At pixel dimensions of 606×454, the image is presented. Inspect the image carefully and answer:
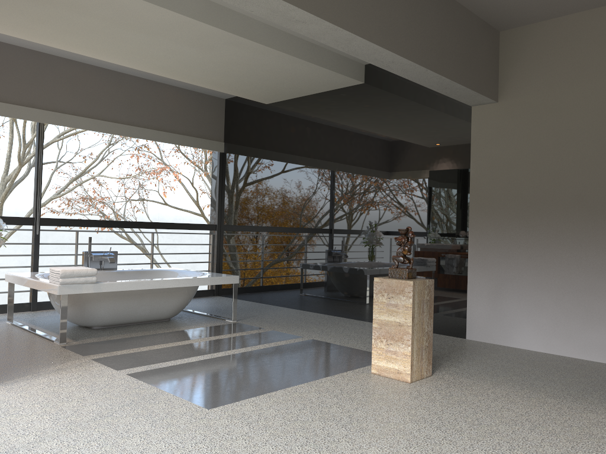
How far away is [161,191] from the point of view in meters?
9.04

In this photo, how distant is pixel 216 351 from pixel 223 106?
4635mm

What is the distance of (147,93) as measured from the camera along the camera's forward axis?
705cm

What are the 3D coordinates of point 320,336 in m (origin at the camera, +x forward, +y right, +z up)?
(5.12, 0.17, -1.12)

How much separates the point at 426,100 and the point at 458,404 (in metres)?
3.43

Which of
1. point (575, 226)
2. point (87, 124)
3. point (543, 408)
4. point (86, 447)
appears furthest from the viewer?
point (87, 124)

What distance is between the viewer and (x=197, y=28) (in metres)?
4.65

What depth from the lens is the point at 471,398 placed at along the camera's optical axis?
10.8 feet

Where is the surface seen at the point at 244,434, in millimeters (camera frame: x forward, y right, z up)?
(2602, -289, -1054)

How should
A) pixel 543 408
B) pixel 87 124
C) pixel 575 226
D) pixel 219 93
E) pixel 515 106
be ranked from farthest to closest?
pixel 219 93 > pixel 87 124 > pixel 515 106 > pixel 575 226 > pixel 543 408

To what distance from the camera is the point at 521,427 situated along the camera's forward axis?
9.20ft

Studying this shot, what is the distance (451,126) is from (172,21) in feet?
9.44

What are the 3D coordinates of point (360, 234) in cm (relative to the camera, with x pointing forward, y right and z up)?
(613, 67, -15)

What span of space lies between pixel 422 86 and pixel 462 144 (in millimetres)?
824

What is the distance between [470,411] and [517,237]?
7.59 ft

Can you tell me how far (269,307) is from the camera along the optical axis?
6.90 meters

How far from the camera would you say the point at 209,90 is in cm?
751

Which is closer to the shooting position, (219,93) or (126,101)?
(126,101)

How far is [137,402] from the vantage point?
9.93 feet

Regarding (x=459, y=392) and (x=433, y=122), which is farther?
(x=433, y=122)

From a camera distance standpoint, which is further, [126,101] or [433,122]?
[126,101]

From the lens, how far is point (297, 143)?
6.89 m

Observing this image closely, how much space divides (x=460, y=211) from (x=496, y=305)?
0.99 m
